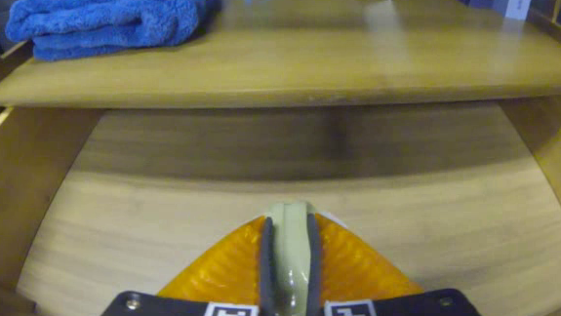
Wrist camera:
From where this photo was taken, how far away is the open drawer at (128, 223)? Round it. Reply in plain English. Roughly 10 inches from the viewpoint.
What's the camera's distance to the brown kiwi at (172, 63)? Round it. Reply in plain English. I can't see the brown kiwi here.
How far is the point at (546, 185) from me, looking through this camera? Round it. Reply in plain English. The camera is 9 inches from the point at (546, 185).
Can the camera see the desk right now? yes
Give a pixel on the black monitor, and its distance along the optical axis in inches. This image doesn't seem to have a black monitor in it.
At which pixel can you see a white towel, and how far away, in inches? I don't see any white towel in this image.
